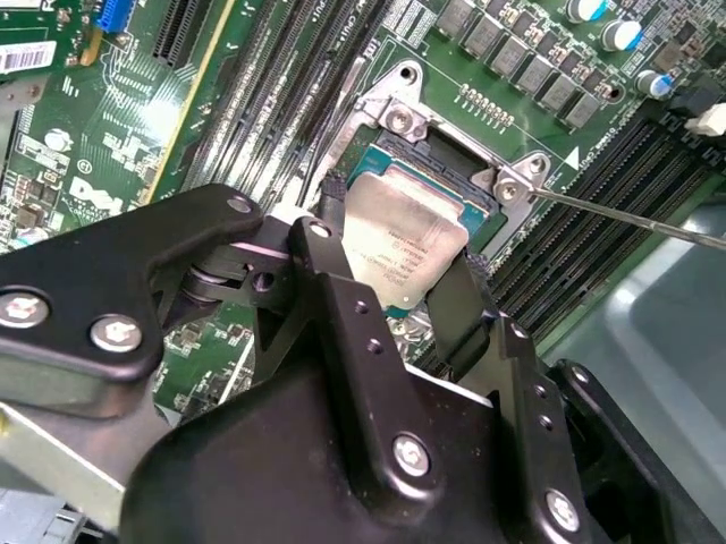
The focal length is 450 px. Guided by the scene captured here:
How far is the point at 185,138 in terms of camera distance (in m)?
0.134

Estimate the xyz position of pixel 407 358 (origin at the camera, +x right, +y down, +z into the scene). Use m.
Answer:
(0.021, 0.040, 0.205)

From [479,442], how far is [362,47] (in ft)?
0.392

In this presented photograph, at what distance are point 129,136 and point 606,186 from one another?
0.171 meters

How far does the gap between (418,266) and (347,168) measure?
43mm

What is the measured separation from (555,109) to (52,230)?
19.0cm

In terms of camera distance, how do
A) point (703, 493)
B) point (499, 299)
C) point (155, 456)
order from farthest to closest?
point (499, 299) → point (703, 493) → point (155, 456)

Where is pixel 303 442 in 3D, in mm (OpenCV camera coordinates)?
(-8, 24, 63)

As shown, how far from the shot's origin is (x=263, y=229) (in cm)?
11.1

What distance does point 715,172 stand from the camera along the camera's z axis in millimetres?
156

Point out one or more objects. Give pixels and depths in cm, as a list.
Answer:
- cpu (398, 227): 14.5 cm

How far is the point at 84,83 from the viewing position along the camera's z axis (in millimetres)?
148

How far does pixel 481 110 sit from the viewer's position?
0.494 ft

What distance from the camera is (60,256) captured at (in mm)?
67

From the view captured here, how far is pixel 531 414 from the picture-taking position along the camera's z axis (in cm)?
8.5

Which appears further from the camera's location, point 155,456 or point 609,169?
point 609,169

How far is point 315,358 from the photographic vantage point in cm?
8.0
